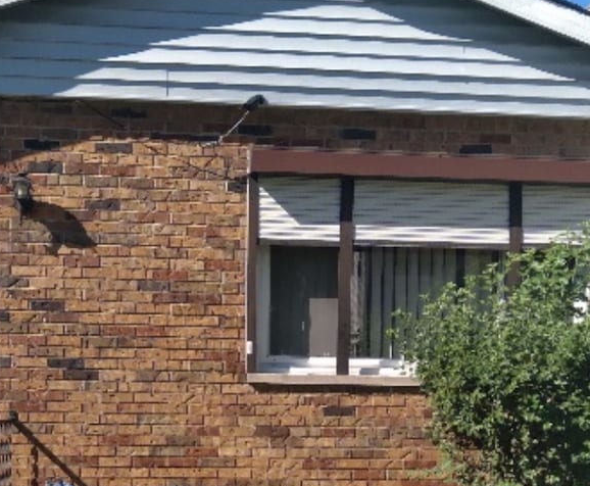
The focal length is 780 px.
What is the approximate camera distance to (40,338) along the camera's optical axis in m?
4.90

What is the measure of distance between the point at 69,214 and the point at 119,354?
38.3 inches

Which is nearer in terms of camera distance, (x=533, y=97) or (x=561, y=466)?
(x=561, y=466)

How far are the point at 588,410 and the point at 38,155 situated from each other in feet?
12.0

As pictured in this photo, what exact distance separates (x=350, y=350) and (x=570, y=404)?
1.46 meters

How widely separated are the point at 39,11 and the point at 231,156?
155cm

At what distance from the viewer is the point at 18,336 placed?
4.87 m

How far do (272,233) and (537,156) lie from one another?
1913 millimetres

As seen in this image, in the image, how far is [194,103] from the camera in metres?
5.15

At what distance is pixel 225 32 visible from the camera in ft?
17.0

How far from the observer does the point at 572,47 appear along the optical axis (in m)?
5.58

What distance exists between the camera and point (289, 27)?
5.26m

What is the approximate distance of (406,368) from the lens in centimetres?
523

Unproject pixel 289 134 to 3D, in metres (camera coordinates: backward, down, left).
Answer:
(-5.29, -0.73, 0.05)

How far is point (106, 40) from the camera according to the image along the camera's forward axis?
504 centimetres

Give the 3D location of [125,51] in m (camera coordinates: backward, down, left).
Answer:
(-5.05, -1.24, 1.11)

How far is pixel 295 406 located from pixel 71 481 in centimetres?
155

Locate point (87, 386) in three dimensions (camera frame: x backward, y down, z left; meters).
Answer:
(-4.93, 0.94, 1.35)

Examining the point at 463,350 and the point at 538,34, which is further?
the point at 538,34

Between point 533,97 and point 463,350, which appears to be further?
point 533,97

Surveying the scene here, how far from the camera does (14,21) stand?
496 cm
